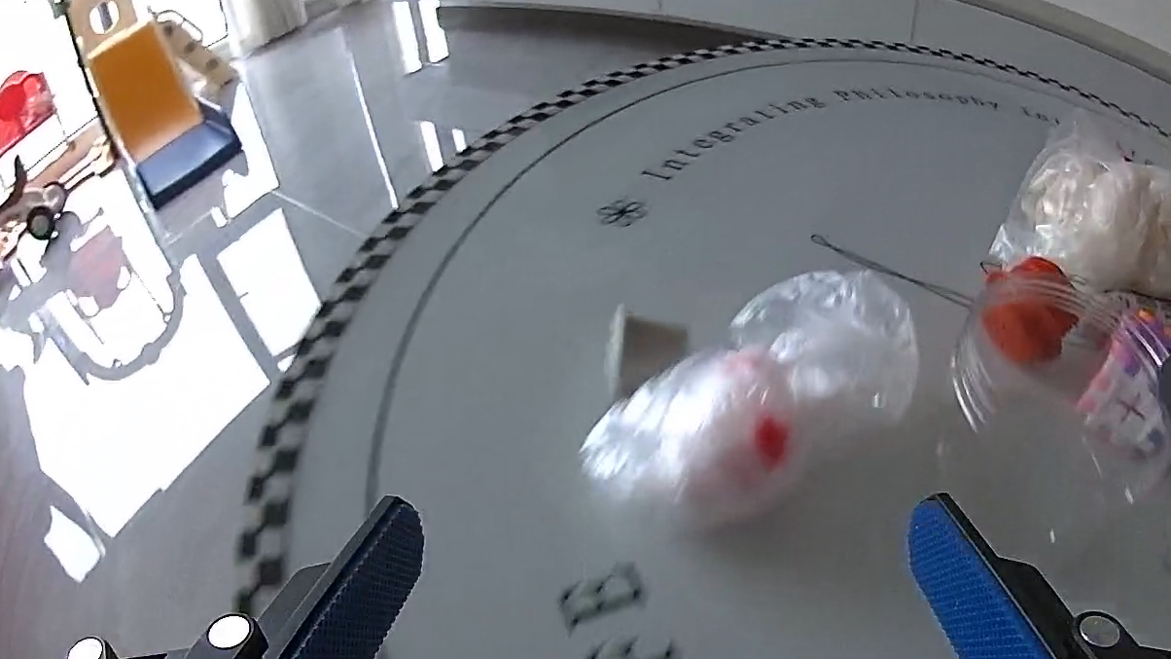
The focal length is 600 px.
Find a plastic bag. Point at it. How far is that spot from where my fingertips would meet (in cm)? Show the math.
Where the fingertips would meet: pixel (667, 509), depth ≈ 13.1 cm
Plastic bag: pixel (716, 438), depth ≈ 15.4 cm
Ahead = object depth - fingertip depth = 15.4 - 13.1 = 2.3 cm
Right of the fingertips ≈ 1.2 cm
Down from the fingertips ≈ -1.3 cm
Distance = √(ahead² + right² + down²) = √(2.3² + 1.2² + (-1.3)²) = 2.9 cm
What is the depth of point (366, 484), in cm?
18.7
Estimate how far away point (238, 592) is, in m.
0.155
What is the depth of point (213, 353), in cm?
82.5
